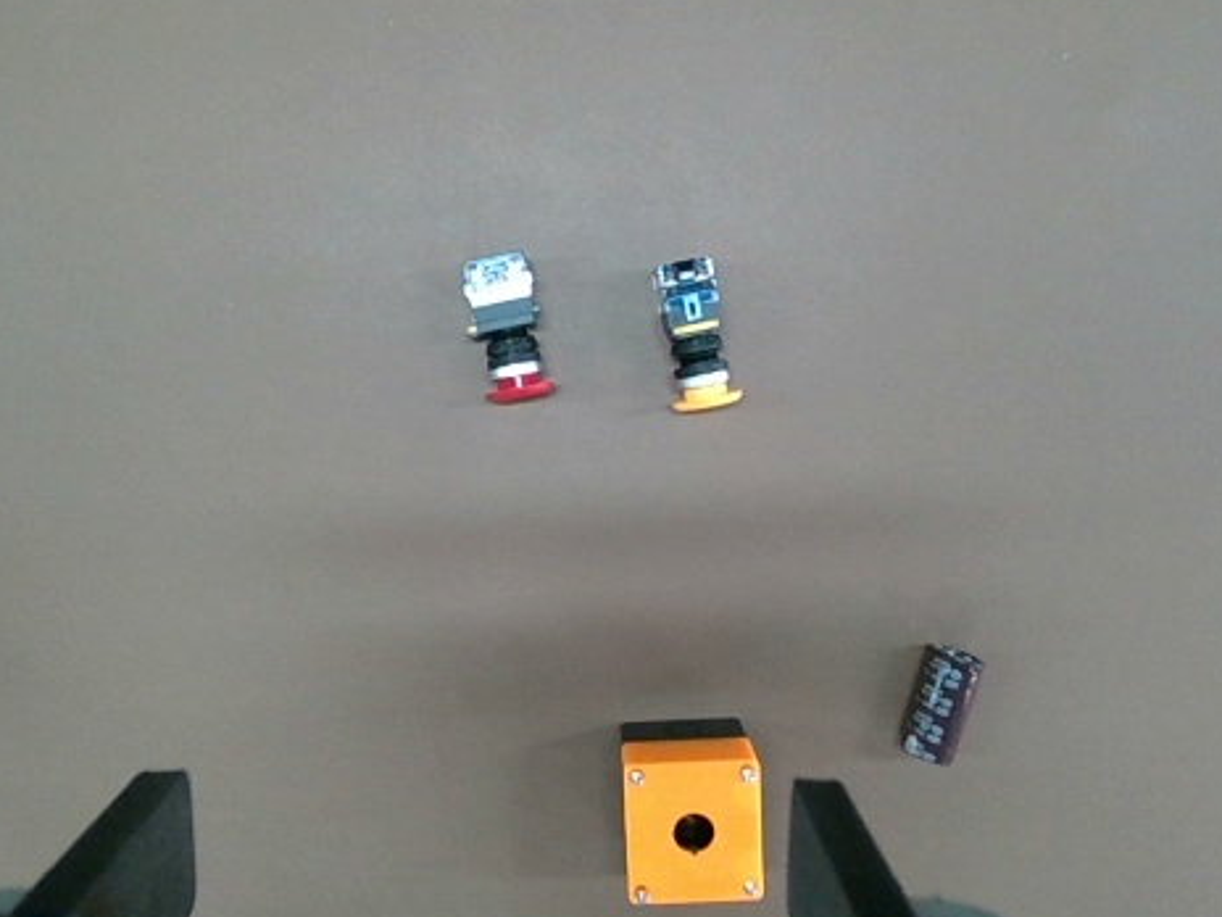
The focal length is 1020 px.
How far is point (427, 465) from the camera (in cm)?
58.5
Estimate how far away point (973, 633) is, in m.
0.587
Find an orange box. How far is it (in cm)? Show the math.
Pixel: (686, 770)
Edges: (689, 720), (696, 902)
Apparent size = √((696 - 689)² + (902 - 720)²) = 182 px
True size ≈ 9.6 cm
Depth = focal length · true size / apparent size = 1020 · 9.6 / 182 = 53.8 cm
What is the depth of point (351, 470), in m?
0.586
